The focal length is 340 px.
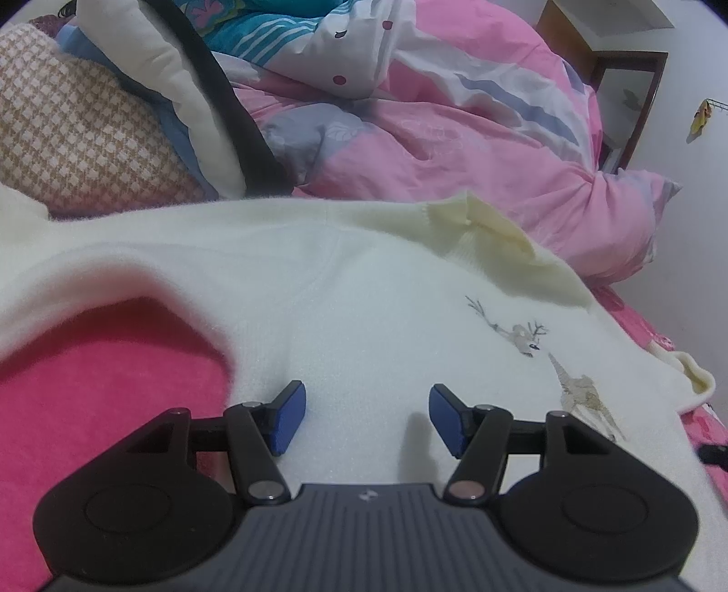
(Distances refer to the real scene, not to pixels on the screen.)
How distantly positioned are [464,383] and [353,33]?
1.741 feet

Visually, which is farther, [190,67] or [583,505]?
[190,67]

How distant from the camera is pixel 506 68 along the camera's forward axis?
44.0cm

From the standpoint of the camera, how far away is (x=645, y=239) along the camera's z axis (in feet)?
1.346

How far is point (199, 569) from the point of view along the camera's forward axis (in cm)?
3.9

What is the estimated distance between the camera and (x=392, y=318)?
0.748 ft

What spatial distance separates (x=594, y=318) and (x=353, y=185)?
35.4 cm

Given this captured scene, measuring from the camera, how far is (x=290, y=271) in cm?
22.2

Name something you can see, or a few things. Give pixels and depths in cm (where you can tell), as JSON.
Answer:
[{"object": "white sweater", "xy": [364, 283], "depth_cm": 24.8}, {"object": "rumpled pink quilt", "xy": [455, 137], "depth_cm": 44.6}, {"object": "houndstooth pillow", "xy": [82, 128]}, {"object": "bright pink bedsheet", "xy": [91, 410], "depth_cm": 10.7}]

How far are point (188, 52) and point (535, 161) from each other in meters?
0.479

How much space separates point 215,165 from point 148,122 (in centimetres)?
7.5

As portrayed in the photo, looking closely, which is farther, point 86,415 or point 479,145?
point 479,145

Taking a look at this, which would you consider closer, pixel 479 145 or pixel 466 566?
pixel 466 566

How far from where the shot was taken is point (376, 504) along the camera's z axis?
5.8 cm

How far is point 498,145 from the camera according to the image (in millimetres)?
455

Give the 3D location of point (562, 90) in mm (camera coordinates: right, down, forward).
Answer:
(379, -433, 464)

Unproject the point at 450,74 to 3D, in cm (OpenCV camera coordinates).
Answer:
(14.1, -39.8, 44.4)

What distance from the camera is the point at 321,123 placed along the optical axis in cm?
42.3
